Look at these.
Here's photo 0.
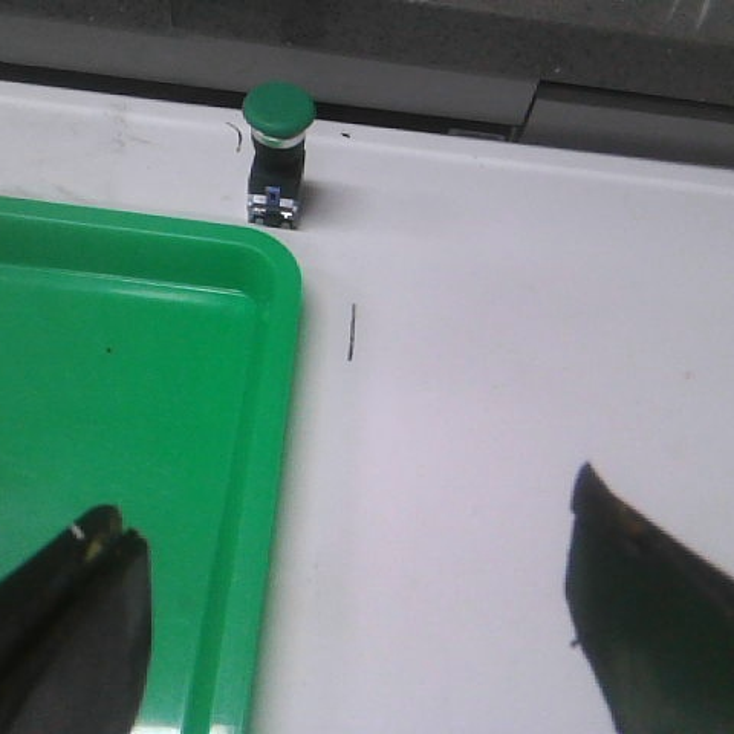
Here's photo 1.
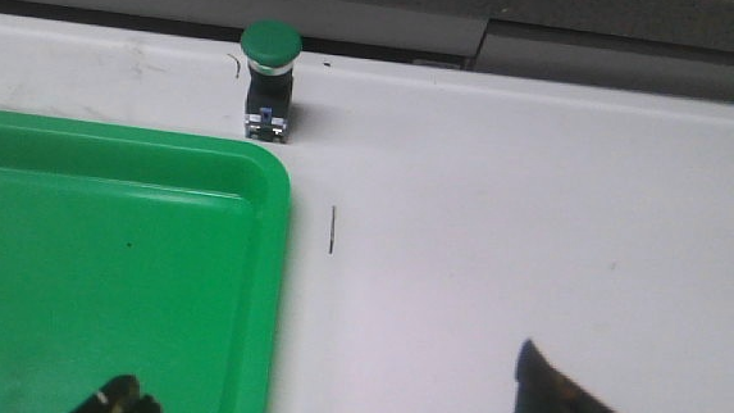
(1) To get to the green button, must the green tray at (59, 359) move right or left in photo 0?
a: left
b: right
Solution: b
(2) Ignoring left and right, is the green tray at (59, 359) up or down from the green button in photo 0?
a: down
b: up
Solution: a
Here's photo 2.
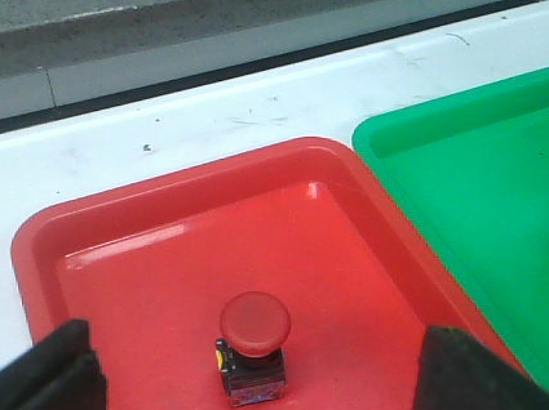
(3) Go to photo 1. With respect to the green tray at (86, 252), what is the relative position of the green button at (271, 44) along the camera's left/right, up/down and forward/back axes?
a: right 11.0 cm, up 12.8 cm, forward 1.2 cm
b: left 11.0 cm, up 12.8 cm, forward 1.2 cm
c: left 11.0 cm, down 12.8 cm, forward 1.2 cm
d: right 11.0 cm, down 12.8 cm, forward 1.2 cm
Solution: a
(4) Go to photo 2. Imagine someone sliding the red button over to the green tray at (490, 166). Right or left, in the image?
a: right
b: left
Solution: a
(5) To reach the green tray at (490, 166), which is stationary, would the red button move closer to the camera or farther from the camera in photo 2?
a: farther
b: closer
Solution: a
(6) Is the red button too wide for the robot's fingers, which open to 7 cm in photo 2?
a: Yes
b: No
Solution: b
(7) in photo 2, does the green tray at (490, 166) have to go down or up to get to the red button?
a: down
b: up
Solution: a
